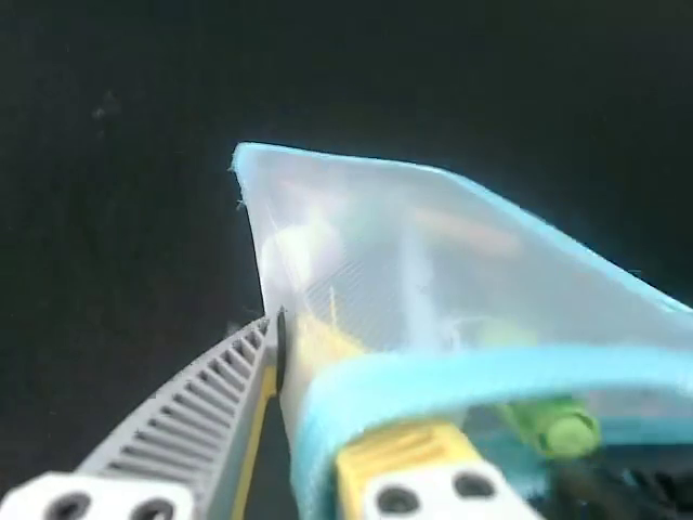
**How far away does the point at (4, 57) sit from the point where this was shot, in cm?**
Its depth is about 45.1 cm.

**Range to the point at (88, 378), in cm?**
About 32.4 cm from the camera.

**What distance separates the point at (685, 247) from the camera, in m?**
Looks like 0.347 m.

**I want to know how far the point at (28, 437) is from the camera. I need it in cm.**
The camera is 30.9 cm from the point at (28, 437).

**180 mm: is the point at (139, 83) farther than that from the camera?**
yep

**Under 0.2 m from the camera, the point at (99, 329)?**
nope

